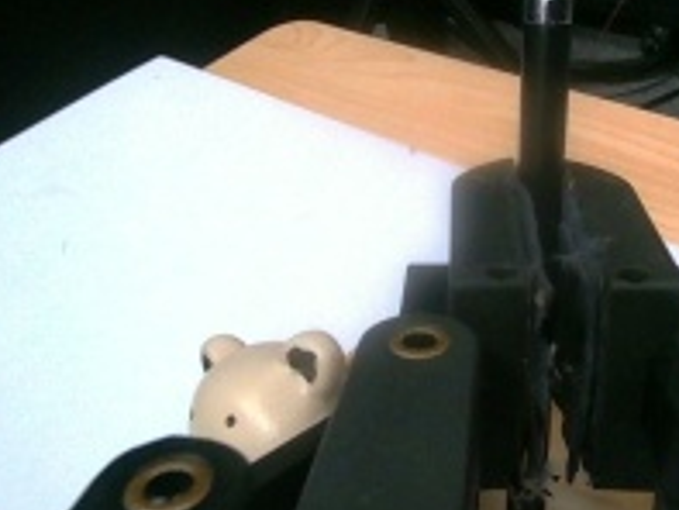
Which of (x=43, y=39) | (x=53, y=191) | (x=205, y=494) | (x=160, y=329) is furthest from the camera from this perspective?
(x=43, y=39)

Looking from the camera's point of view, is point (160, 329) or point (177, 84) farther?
point (177, 84)

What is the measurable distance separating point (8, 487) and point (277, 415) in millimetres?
186

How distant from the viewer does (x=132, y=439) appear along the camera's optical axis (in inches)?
9.79

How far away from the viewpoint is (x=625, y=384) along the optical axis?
75 millimetres

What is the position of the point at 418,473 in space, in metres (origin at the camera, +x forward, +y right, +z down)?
(0.057, 0.006, 0.016)

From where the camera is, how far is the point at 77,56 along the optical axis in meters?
0.908

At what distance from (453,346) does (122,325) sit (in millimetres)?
233

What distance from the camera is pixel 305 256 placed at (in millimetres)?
292

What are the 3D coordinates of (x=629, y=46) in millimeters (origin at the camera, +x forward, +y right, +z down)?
(1450, 597, -430)

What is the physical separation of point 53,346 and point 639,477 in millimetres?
247

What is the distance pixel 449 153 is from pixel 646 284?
28.2 centimetres

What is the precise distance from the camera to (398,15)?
127.3 centimetres

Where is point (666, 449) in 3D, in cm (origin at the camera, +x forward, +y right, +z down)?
(7.3, 3.3, 2.0)

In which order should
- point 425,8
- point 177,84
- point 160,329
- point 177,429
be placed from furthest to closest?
1. point 425,8
2. point 177,84
3. point 160,329
4. point 177,429

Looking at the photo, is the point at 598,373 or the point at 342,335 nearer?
the point at 598,373

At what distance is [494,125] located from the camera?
35.9 cm

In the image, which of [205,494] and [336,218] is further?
[336,218]

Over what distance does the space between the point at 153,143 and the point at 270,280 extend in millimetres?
128

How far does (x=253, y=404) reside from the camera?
0.094 metres

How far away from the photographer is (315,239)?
0.975 ft

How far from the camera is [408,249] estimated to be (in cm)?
28.1
